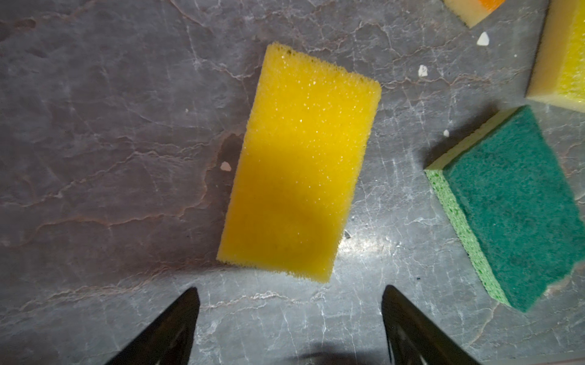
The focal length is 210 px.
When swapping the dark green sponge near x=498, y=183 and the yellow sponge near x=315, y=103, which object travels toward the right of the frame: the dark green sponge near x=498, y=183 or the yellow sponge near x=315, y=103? the yellow sponge
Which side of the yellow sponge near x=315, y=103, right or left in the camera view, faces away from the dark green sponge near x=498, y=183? left
